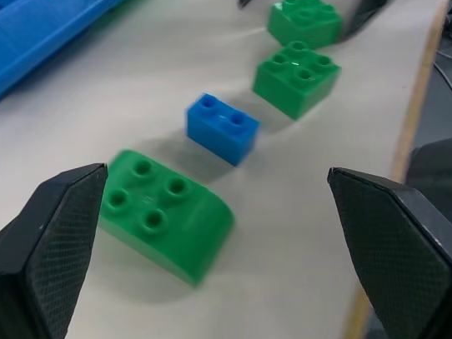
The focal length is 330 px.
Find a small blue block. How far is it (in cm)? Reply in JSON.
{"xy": [225, 130], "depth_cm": 15.0}
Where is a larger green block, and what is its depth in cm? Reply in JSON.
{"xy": [305, 19], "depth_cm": 19.5}
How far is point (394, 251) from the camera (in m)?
0.07
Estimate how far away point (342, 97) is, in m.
0.19
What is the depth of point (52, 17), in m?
0.18
